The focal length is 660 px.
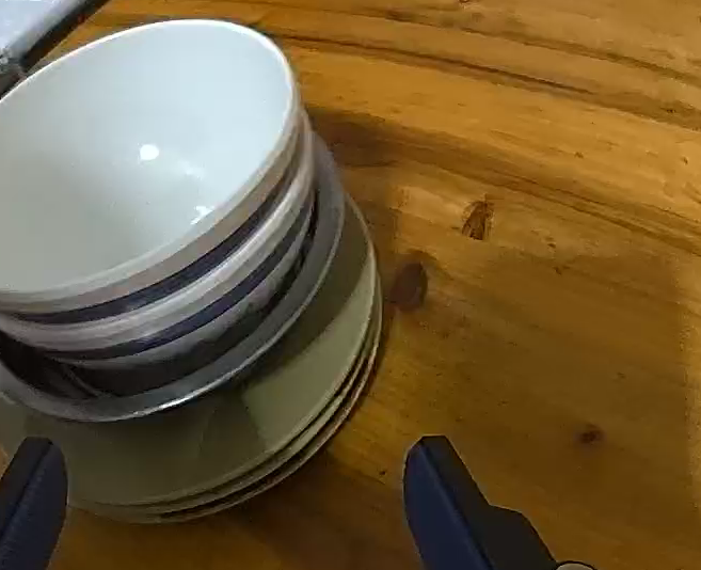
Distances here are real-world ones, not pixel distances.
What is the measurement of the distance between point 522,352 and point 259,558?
109 millimetres

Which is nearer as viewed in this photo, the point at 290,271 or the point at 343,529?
the point at 290,271

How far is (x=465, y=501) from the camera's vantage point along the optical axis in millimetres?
98

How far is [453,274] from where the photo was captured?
0.790ft

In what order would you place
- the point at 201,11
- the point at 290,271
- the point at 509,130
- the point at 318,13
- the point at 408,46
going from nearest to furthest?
the point at 290,271
the point at 509,130
the point at 408,46
the point at 318,13
the point at 201,11

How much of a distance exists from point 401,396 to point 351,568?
59 millimetres

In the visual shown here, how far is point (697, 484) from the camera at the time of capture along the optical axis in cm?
17.8

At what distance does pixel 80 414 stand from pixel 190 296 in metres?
0.05

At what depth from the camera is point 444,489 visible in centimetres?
10.2

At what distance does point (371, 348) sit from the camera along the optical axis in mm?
209

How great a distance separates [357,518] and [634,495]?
0.09m

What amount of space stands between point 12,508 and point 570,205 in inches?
8.84

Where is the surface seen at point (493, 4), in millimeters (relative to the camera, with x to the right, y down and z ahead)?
(85, -155, 340)

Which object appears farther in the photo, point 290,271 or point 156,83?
point 156,83

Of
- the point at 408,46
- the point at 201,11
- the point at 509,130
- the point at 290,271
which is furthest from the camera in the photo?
the point at 201,11

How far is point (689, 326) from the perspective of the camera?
0.21 m

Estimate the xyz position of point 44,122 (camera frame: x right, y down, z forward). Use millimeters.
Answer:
(-98, -54, 192)

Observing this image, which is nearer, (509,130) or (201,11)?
(509,130)

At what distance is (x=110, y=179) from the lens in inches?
7.78

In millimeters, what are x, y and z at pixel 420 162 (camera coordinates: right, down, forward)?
(31, -52, 278)

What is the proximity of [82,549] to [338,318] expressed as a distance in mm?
119

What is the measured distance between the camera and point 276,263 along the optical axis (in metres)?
0.16

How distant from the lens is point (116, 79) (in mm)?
199
